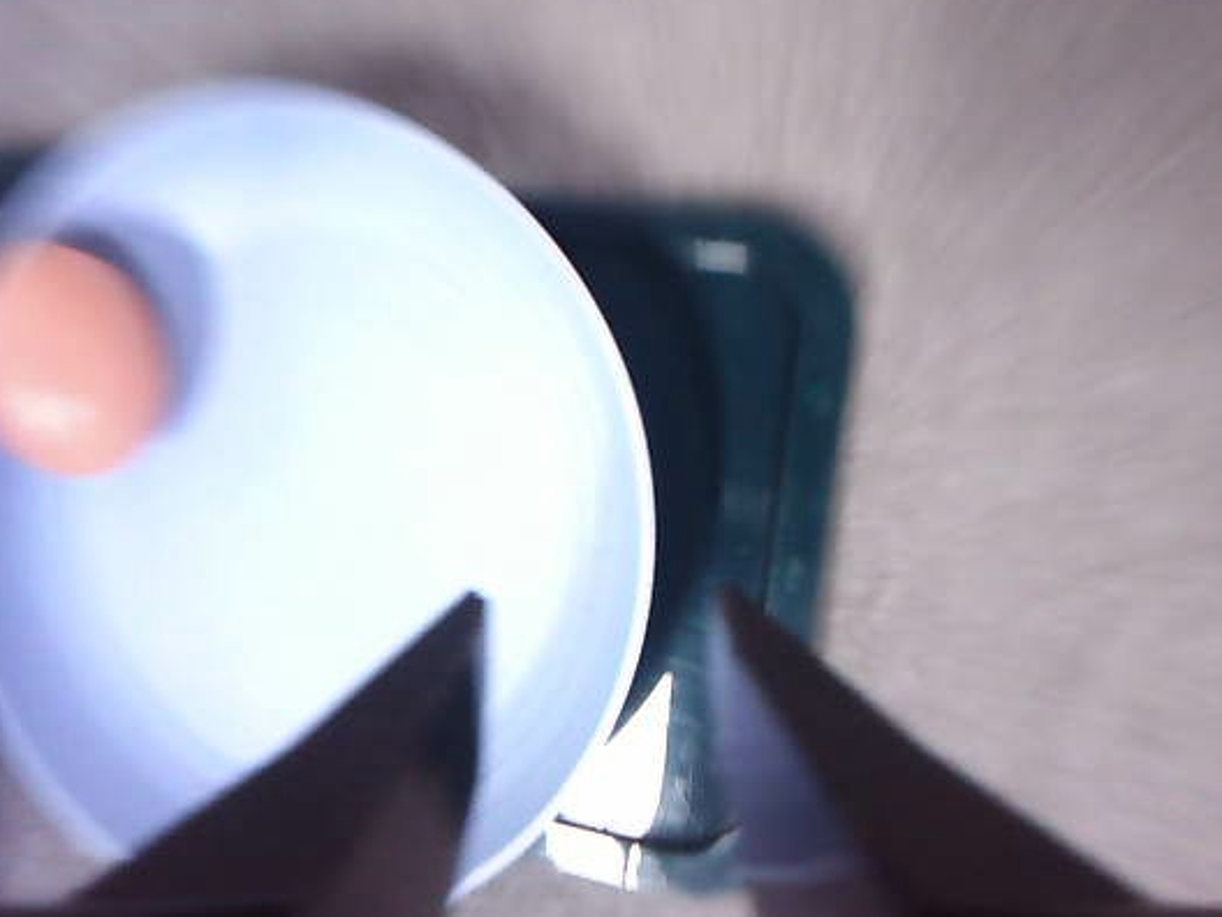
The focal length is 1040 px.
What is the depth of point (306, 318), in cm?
27.8
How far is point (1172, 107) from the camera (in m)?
0.235
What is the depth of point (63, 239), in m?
0.273
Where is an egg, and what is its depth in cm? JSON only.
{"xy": [59, 334], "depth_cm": 25.5}
